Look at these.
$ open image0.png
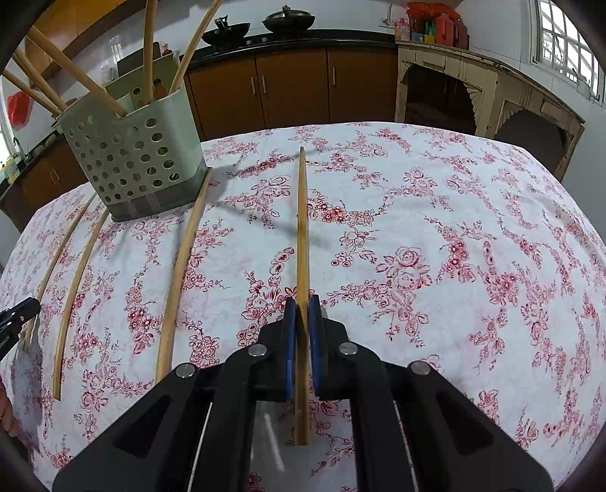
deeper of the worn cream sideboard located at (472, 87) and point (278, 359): the worn cream sideboard located at (472, 87)
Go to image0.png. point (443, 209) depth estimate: 181 millimetres
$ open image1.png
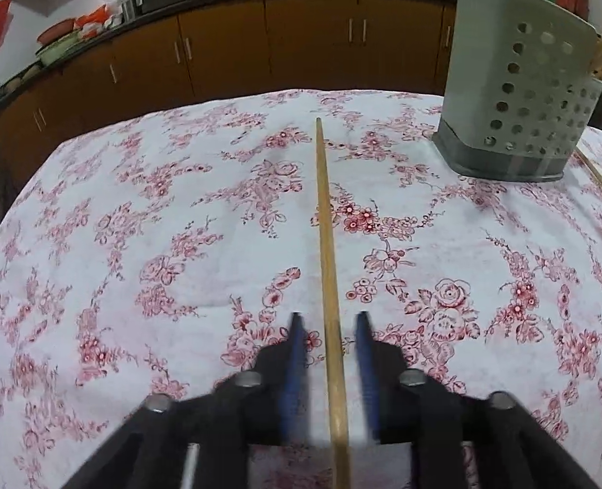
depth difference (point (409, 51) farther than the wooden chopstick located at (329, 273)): 916 millimetres
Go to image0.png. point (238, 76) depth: 984 millimetres
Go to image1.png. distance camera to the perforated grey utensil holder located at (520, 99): 139 millimetres
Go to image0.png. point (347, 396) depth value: 62 millimetres
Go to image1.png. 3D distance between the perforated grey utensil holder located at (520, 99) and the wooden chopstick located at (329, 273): 170 millimetres
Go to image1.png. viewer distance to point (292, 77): 1201 millimetres
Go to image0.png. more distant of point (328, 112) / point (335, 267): point (328, 112)
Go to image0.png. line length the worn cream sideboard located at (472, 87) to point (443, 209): 723 millimetres
